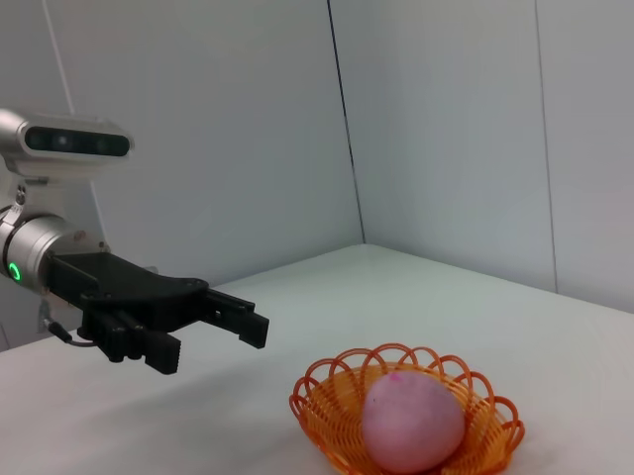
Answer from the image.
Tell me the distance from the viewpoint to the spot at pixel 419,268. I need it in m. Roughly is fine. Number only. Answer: 0.81
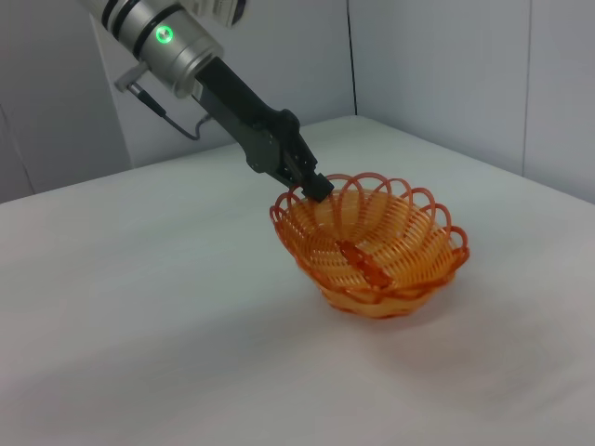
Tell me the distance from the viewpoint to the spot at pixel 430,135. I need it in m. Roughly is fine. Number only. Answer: 0.83
